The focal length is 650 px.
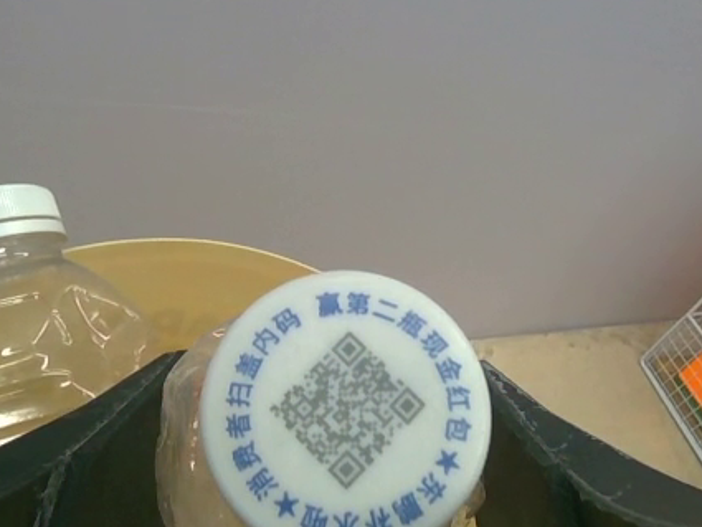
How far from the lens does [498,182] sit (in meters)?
0.477

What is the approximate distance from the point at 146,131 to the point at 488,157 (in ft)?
0.759

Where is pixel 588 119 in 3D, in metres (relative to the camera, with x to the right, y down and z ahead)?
(0.170, -0.103, 0.457)

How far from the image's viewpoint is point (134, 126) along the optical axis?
35.6cm

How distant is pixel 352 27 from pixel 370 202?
13.3cm

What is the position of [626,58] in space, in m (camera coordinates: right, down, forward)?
(0.185, -0.137, 0.426)

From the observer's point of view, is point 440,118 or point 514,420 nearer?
point 514,420

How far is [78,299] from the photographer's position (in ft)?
0.679

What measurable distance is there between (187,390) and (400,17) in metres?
0.282

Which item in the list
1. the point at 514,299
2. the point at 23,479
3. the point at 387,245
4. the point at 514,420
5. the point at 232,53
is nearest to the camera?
the point at 23,479

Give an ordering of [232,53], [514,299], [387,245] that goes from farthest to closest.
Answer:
[514,299] → [387,245] → [232,53]

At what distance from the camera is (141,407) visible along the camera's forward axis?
0.115 m

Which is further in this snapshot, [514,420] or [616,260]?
[616,260]

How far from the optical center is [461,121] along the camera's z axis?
42.4 cm

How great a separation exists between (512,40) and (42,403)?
32.7cm

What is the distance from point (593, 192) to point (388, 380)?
47.3 cm

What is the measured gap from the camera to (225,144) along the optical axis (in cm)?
38.2

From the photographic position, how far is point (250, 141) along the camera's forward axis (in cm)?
38.6

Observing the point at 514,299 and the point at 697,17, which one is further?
the point at 514,299

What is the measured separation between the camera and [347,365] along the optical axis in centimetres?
9.6

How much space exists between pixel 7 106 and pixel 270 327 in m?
0.293

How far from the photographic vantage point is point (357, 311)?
9.9 centimetres

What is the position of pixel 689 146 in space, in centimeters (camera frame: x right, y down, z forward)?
(27.4, -9.5, 51.4)
